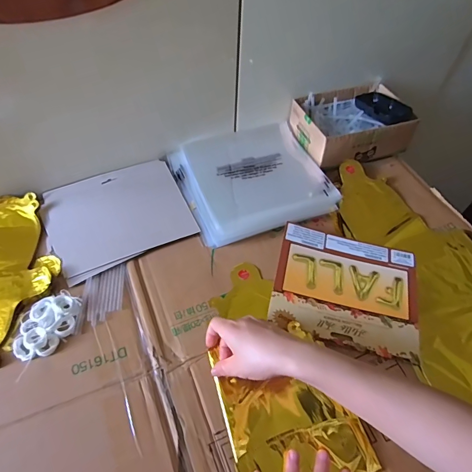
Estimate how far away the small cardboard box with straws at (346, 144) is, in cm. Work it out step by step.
Opposite edges: (298, 142), (417, 118)
Physical span ≈ 21.7 cm
Span in pixels = sqrt((417 - 298)^2 + (142 - 118)^2) = 121 px
Focal length ≈ 370 px
Distance = focal length * physical span / span in pixels = 370 * 21.7 / 121 = 66.4 cm
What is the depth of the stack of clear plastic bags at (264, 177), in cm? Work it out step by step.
Opposite edges: (166, 157), (340, 198)
Physical span ≈ 29.8 cm
Span in pixels = sqrt((340 - 166)^2 + (198 - 157)^2) = 179 px
Distance = focal length * physical span / span in pixels = 370 * 29.8 / 179 = 61.6 cm
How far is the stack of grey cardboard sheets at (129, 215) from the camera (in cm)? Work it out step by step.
Opposite edges: (46, 246), (179, 188)
Physical span ≈ 22.0 cm
Span in pixels = sqrt((179 - 46)^2 + (246 - 188)^2) = 145 px
Distance = focal length * physical span / span in pixels = 370 * 22.0 / 145 = 56.1 cm
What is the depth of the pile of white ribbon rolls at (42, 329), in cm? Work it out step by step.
Opposite edges: (17, 358), (78, 297)
Physical span ≈ 10.5 cm
Span in pixels = sqrt((78 - 17)^2 + (358 - 297)^2) = 86 px
Distance = focal length * physical span / span in pixels = 370 * 10.5 / 86 = 45.2 cm
